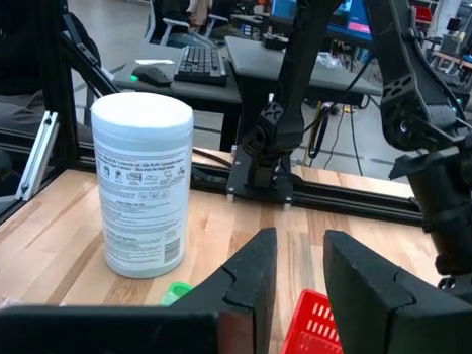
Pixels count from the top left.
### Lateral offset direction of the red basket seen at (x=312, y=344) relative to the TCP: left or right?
Right.

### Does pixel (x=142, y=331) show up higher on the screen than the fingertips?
No.

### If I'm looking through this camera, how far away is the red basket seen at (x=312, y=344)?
0.386 m.

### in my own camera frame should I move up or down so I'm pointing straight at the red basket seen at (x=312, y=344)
Down.

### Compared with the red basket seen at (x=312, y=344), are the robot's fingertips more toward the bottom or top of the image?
Top.

